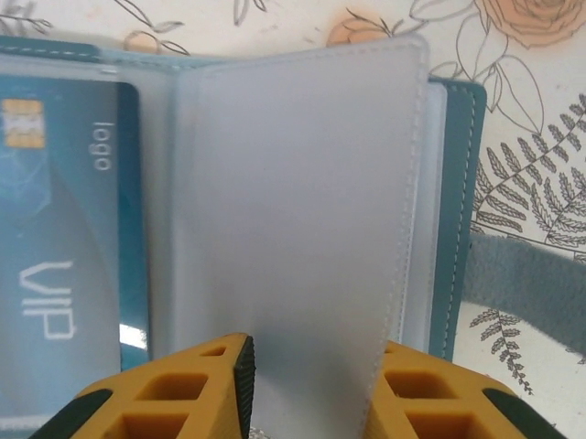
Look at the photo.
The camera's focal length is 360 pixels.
<question>How far away does pixel (396, 383) sit from the point where this was shot in mm? Format: JSON</question>
<answer>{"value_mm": 72}</answer>
<question>i need the depth for the frosted translucent plastic sleeve at (293, 202)
Measure in mm. Format: JSON</question>
<answer>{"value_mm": 74}</answer>
<question>How far back from the lens is the grey fabric strap at (531, 284) in mm? Format: JSON</question>
<answer>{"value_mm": 111}</answer>
<question>nearer the camera? pixel (73, 198) or pixel (446, 313)
Format: JSON</question>
<answer>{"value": "pixel (73, 198)"}</answer>
<question>From the camera, how far is pixel (573, 102) in mm? Format: JSON</question>
<answer>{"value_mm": 109}</answer>
<question>Could you estimate how far pixel (387, 208) is from the camera in mm? Format: JSON</question>
<answer>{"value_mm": 61}</answer>
<question>What depth does the camera see pixel (243, 167) at in mm? Format: JSON</question>
<answer>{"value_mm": 84}</answer>
